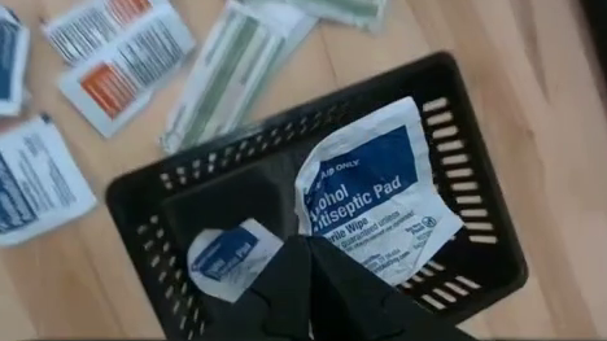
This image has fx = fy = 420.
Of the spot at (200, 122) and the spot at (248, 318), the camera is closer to the spot at (248, 318).
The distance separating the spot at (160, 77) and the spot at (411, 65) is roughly 5 inches.
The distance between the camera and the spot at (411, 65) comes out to 7 inches.
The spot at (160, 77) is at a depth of 8 inches.
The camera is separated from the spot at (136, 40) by 8 inches.
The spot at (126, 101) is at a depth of 8 inches.
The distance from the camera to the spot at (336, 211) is 7 inches.
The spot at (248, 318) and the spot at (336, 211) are 5 inches apart.
